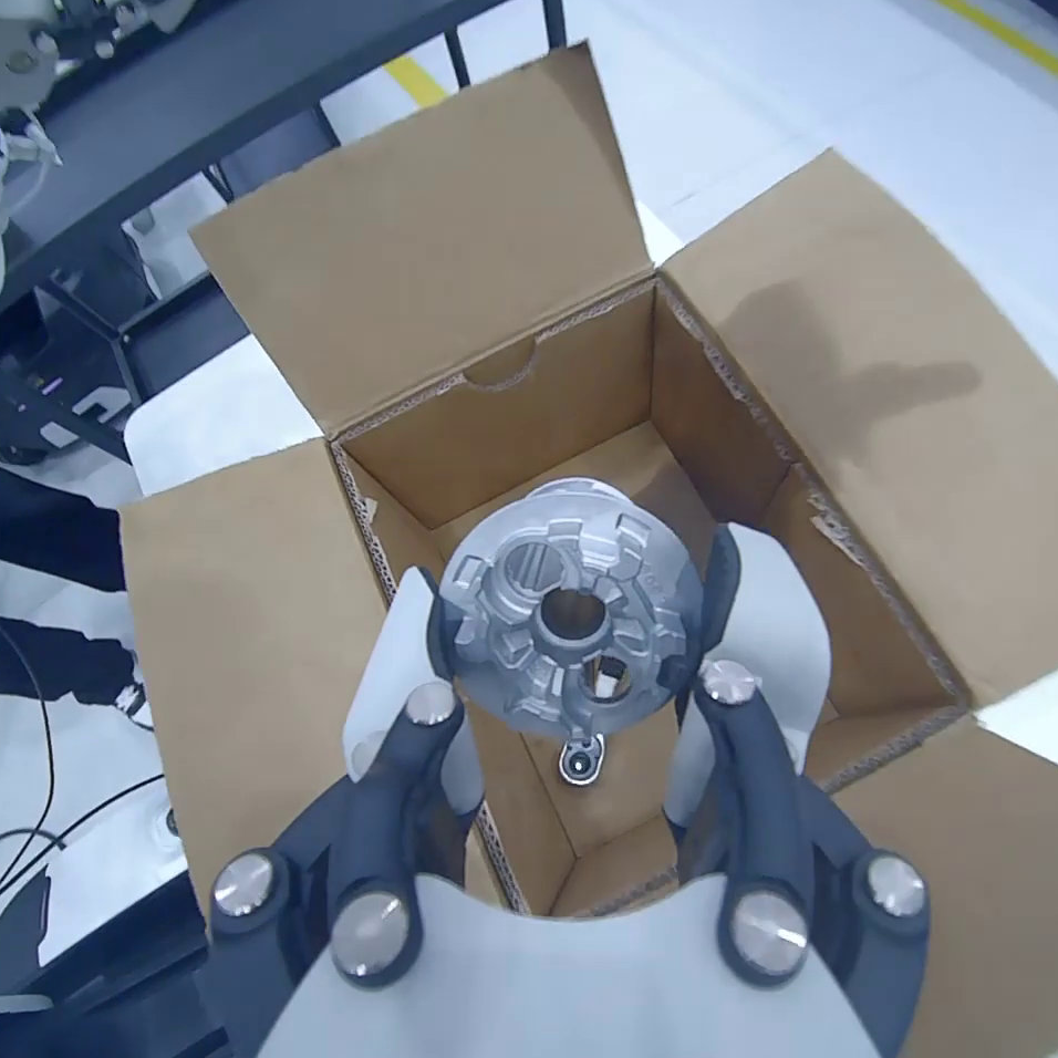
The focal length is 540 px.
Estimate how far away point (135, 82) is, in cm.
54.3
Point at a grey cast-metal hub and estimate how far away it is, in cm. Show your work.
Location: (568, 624)
Edges: (511, 503), (633, 724)
Span in the image = √((633 - 511)² + (724 - 503)²) = 252 px
True span ≈ 5.4 cm
Distance = focal length × true span / span in the image = 540 × 5.4 / 252 = 11.6 cm
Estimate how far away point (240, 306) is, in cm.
27.4
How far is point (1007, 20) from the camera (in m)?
1.509
